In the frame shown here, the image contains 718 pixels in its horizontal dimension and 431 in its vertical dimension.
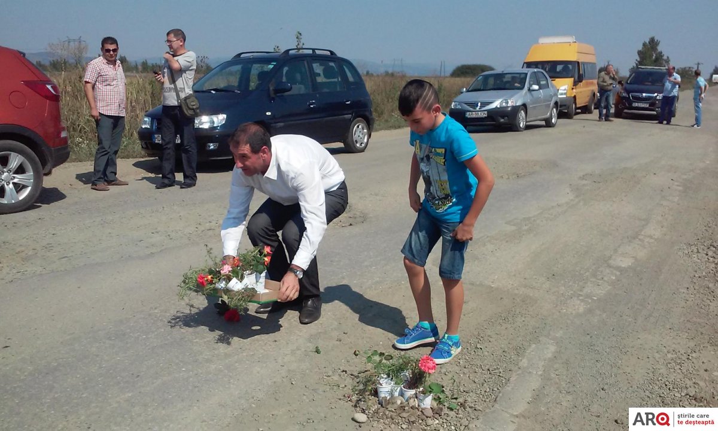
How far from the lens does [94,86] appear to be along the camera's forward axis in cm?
889

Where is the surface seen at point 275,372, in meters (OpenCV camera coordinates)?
(-0.51, 0.95, 3.93)

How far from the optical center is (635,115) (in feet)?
85.6

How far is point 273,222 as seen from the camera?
4.56m

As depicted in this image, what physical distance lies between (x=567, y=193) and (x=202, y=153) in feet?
18.5

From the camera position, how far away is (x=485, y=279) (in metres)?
5.70

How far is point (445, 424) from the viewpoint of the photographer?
3.45 meters

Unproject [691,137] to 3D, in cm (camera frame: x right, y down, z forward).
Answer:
(891, -208, 1730)

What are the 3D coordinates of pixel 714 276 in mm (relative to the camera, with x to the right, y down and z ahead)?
(3277, 566, 5957)

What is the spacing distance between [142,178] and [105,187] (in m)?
1.02

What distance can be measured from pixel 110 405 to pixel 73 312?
150 cm

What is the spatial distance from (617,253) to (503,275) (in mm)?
1566

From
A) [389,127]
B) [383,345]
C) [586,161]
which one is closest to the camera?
[383,345]

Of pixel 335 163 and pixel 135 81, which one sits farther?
pixel 135 81

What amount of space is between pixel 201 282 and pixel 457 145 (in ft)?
6.04

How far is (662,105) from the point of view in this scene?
2127 centimetres

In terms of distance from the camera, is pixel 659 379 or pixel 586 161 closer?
pixel 659 379

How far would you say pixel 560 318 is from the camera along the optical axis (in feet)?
16.1

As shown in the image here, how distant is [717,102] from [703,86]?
21.6 m

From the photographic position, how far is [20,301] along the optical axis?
16.2ft

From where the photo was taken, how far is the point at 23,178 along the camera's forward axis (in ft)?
25.7

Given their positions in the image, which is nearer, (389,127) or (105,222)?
(105,222)

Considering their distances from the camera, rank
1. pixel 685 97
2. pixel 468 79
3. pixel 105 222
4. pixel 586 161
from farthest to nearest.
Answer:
pixel 685 97, pixel 468 79, pixel 586 161, pixel 105 222
